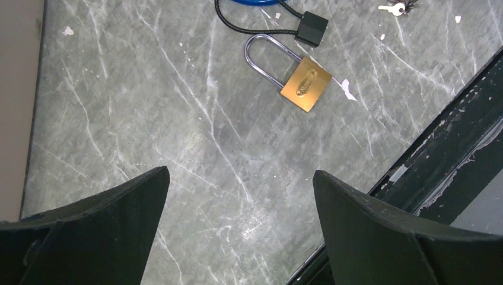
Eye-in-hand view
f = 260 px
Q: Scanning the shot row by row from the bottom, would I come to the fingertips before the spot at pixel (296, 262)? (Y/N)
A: N.
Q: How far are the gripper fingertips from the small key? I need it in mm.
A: It's 332 millimeters.
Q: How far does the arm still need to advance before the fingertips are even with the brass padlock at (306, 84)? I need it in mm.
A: That'd be 182 millimeters.
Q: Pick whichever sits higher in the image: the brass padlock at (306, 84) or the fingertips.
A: The brass padlock at (306, 84) is higher in the image.
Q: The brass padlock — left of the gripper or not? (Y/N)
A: N
